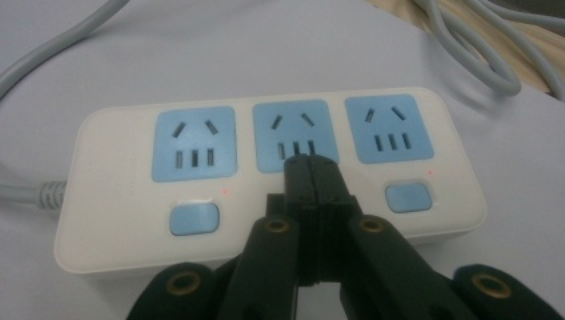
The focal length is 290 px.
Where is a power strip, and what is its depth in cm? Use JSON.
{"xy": [175, 175], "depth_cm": 11.7}
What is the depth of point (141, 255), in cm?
10.4
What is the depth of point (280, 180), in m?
0.117
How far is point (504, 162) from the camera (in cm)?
15.9
